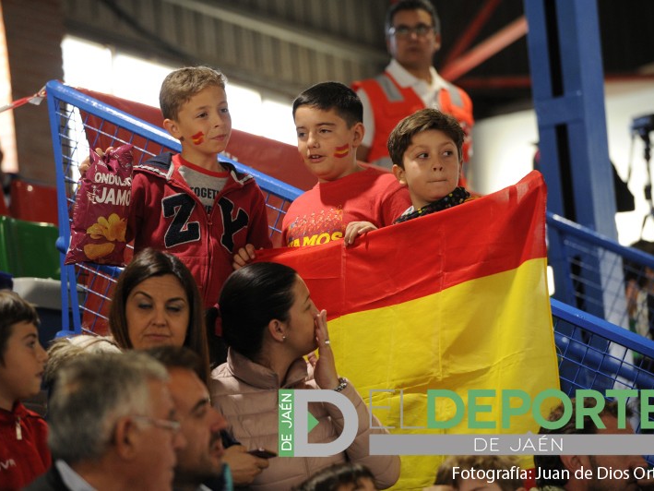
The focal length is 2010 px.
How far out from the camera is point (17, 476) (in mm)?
5737

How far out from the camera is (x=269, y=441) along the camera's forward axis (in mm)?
5952

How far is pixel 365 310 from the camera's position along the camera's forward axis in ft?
22.6

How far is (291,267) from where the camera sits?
6.94 meters

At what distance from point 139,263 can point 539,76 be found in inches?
241

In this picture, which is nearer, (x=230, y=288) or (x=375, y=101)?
(x=230, y=288)

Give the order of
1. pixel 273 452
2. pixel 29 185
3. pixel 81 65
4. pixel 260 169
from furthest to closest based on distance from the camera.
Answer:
pixel 81 65 > pixel 29 185 > pixel 260 169 > pixel 273 452

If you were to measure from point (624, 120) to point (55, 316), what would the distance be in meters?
20.4

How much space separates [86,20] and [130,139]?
14.2m

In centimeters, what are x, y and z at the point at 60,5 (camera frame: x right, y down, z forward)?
(-270, -243, 2037)

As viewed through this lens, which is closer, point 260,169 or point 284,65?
point 260,169

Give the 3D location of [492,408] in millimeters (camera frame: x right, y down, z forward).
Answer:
(515, 508, 6284)

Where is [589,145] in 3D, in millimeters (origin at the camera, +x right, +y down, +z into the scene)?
(1532, -583, 11740)

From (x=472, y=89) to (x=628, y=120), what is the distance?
3027 millimetres

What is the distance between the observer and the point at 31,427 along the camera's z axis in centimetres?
611

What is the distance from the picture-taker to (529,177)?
6519 millimetres

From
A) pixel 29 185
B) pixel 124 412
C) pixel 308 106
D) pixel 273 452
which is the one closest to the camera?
pixel 124 412

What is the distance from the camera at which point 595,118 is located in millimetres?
11868

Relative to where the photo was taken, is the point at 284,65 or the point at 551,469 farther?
the point at 284,65

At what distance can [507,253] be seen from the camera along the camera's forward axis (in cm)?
646

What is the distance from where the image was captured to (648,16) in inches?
1191

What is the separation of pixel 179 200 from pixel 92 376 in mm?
2895

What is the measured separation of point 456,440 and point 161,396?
1896 millimetres
